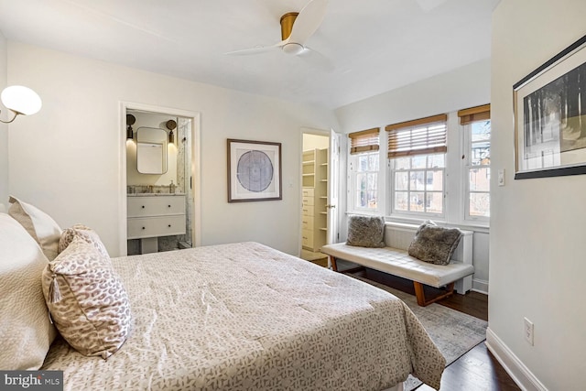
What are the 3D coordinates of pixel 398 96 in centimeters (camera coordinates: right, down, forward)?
(151, -141, 383)

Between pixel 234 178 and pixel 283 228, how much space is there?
3.56 feet

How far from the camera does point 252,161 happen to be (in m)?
3.81

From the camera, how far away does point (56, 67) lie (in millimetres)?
2607

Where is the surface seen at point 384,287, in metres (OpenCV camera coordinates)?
(1.10, 1.12, 3.24)

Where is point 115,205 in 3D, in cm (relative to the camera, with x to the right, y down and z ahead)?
(-192, 11, 291)

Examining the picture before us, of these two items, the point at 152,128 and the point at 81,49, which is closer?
the point at 81,49

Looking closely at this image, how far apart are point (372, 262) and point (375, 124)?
2.19m

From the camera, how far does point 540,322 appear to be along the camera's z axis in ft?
4.82

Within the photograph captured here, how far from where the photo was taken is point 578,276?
3.97 feet

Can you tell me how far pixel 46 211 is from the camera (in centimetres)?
259

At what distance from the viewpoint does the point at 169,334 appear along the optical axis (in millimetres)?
1090

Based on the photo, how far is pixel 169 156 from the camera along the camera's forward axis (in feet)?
15.8

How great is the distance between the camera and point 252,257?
2242 millimetres

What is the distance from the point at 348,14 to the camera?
80.5 inches

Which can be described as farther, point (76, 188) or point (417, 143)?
point (417, 143)

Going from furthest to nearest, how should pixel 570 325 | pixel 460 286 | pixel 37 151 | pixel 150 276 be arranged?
pixel 460 286 > pixel 37 151 > pixel 150 276 > pixel 570 325

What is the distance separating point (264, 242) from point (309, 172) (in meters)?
1.95

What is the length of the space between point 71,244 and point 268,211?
287 centimetres

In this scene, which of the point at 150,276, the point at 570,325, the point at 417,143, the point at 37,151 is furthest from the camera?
the point at 417,143

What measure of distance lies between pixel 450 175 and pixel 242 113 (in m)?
2.86

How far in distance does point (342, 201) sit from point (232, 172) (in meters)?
2.09

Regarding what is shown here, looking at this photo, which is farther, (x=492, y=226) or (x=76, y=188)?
(x=76, y=188)
